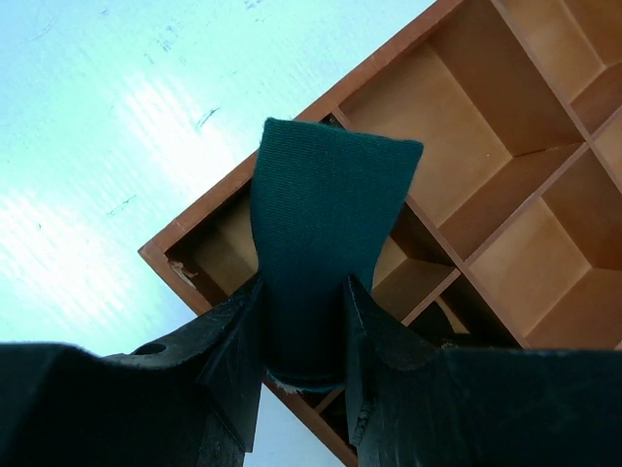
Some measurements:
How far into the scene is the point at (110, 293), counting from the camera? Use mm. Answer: The depth is 171 mm.
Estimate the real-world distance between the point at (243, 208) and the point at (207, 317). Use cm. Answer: ~9.1 cm
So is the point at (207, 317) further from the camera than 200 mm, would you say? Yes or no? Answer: No.
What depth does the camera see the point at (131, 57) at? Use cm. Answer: It's 16.9 cm away.
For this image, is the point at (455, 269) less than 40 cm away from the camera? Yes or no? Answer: Yes.
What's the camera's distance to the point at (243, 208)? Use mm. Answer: I'd say 181 mm.
